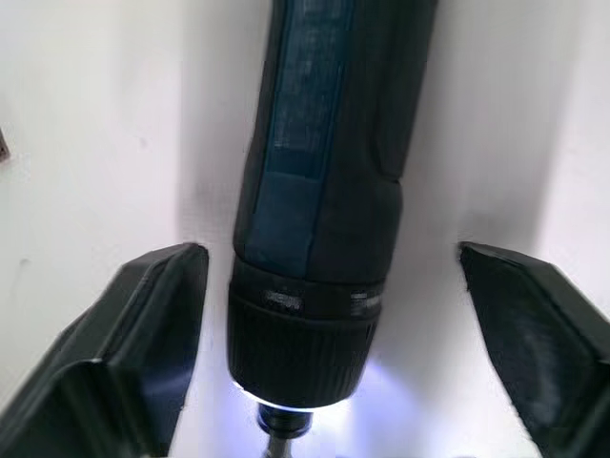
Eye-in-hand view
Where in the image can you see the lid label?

I can't find the lid label in this picture.

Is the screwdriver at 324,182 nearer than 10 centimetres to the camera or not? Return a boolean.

true

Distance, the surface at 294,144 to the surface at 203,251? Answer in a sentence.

The distance is about 3.9 centimetres.

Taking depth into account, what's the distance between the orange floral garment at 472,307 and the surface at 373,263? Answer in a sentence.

There isn't an orange floral garment in this view.

